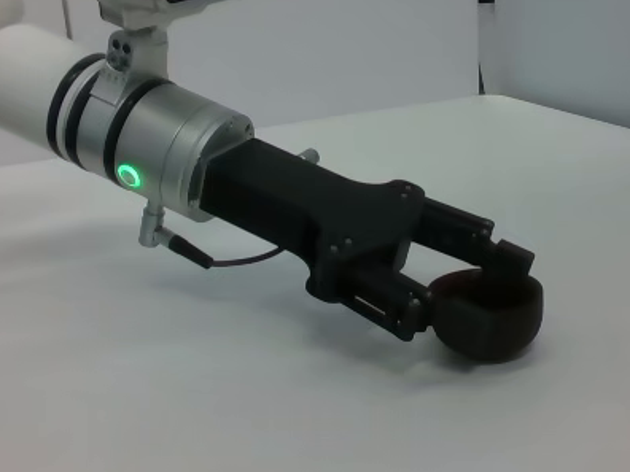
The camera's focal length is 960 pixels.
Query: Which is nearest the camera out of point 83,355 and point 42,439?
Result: Point 42,439
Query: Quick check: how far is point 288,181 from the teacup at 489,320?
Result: Around 10.6 cm
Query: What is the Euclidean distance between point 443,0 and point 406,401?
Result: Around 61.5 cm
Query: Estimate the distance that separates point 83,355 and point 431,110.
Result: Around 55.1 cm
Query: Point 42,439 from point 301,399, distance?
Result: Around 9.8 cm
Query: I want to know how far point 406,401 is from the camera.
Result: Around 38.3 cm
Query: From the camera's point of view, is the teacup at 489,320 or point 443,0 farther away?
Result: Point 443,0
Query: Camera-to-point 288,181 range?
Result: Around 42.3 cm
